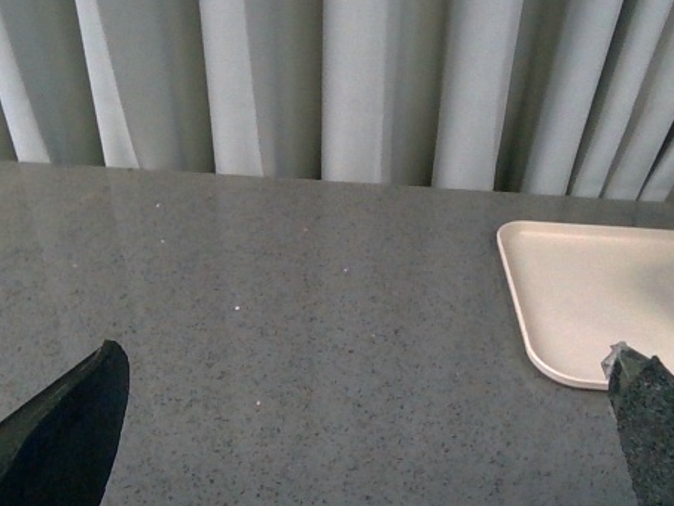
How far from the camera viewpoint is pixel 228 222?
0.62m

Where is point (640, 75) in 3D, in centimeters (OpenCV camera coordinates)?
(30.4, -17.8, 60.1)

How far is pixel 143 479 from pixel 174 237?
28.3cm

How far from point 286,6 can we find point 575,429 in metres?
0.48

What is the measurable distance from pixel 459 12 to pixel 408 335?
1.096ft

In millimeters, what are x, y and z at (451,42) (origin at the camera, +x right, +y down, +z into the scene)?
(119, -219, 616)

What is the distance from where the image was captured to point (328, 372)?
1.423ft

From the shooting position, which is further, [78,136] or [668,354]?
[78,136]

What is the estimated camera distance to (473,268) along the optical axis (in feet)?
1.83

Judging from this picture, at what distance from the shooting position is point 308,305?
0.50 meters

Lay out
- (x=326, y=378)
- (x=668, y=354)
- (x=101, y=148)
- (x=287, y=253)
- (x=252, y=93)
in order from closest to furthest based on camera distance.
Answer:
(x=326, y=378)
(x=668, y=354)
(x=287, y=253)
(x=252, y=93)
(x=101, y=148)

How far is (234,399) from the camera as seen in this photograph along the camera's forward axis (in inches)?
16.08

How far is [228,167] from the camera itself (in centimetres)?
71.5

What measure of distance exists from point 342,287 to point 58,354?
0.24m

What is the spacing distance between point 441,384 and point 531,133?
37.3 centimetres

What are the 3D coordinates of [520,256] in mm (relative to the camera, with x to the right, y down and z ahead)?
(174, 3, 576)

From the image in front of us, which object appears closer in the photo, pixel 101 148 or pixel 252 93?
pixel 252 93

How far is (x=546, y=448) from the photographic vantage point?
1.264ft

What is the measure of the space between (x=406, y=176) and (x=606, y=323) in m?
0.31

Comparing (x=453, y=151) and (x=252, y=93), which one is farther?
(x=453, y=151)

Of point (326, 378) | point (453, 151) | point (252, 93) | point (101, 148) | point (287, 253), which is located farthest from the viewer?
point (101, 148)

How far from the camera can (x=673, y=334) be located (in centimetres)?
48.5

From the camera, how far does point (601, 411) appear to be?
414 mm
